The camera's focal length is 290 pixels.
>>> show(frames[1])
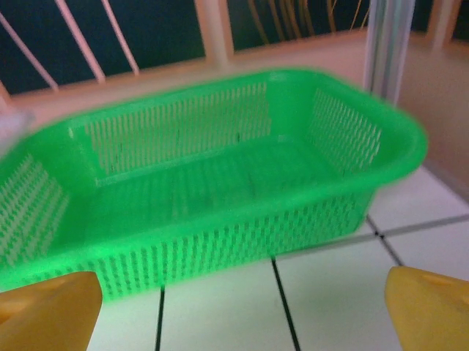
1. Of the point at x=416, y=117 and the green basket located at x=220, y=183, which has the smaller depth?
green basket located at x=220, y=183
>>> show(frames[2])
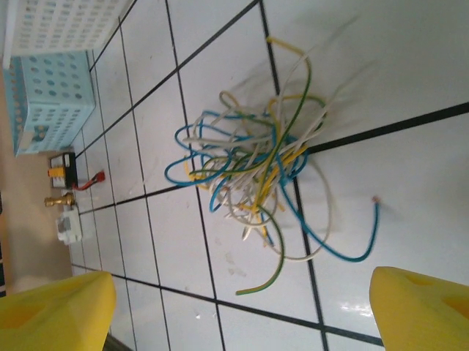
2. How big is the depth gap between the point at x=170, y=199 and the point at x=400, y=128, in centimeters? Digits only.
15.3
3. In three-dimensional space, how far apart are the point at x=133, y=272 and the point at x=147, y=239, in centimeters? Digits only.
7.0
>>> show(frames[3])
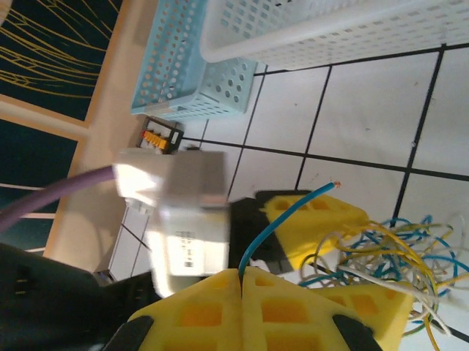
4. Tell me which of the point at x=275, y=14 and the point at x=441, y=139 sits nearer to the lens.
point at x=441, y=139
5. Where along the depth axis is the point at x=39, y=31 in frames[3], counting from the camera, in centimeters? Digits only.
52.8
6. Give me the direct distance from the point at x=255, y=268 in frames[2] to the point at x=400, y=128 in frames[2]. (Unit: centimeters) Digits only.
12.6
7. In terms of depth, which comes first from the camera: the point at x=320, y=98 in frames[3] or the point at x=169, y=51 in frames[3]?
point at x=320, y=98 in frames[3]
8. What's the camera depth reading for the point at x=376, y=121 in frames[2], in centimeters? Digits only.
13.3
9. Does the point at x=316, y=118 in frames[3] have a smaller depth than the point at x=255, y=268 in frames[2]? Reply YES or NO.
NO
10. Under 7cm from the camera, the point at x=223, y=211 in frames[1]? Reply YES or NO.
NO
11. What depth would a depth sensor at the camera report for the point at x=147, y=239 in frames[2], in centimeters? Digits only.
32.4
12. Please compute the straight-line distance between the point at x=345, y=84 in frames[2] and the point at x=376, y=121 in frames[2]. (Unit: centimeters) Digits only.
2.5
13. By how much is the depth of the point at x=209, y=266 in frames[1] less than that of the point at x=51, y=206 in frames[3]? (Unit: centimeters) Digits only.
34.8
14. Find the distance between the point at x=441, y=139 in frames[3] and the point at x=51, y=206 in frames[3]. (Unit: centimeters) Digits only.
65.3
